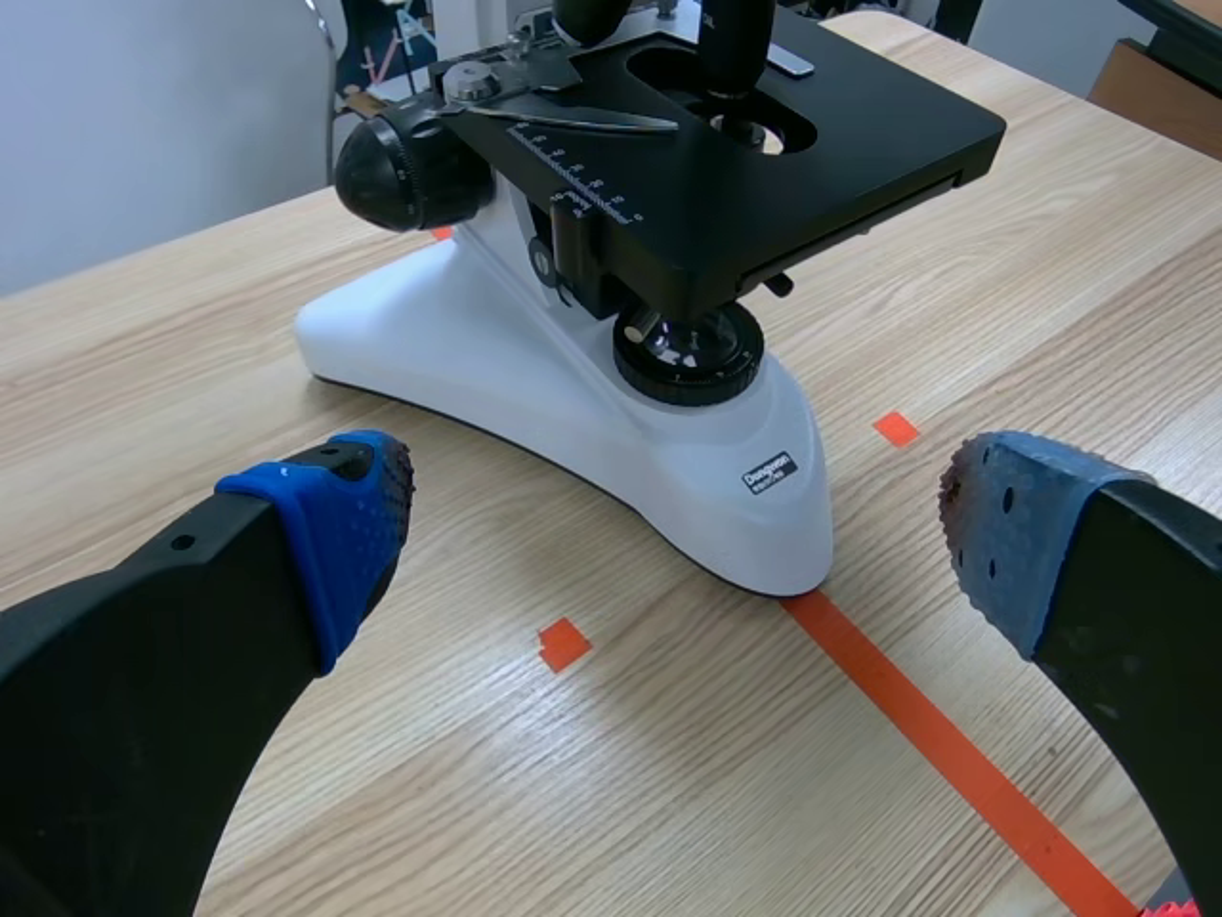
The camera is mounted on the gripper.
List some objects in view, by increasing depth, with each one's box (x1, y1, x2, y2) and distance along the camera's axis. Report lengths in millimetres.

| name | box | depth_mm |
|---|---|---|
| white microscope | [296, 0, 1004, 596] | 211 |
| orange tape | [783, 592, 1138, 917] | 282 |
| orange tape | [538, 617, 592, 672] | 321 |
| orange tape | [873, 411, 920, 447] | 402 |

